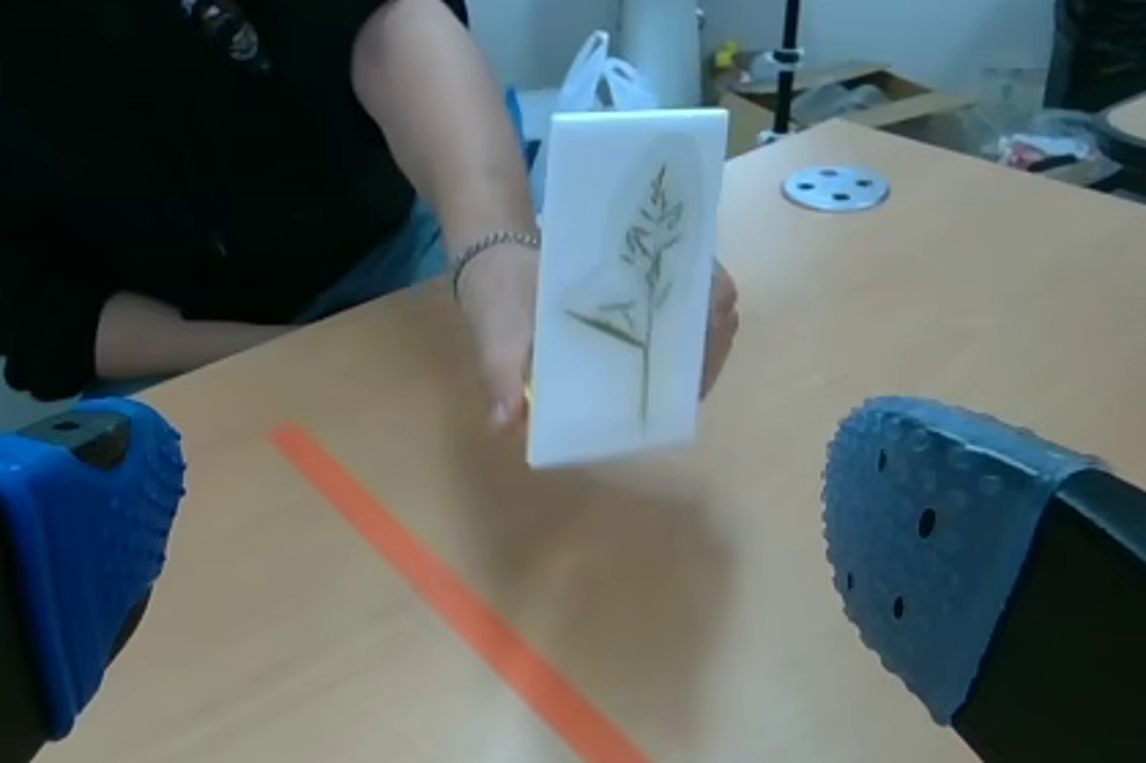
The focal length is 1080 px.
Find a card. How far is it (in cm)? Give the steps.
Position in the image: (622, 280)
Edges: (616, 457), (638, 111)
Size in pixels = √((638 − 616)² + (457 − 111)²) = 347 px
True size ≈ 13.7 cm
Distance = focal length × true size ÷ size in pixels = 1080 × 13.7 ÷ 347 = 42.6 cm
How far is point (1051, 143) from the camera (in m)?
2.282
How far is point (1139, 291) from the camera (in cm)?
65.3
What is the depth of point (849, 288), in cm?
69.1
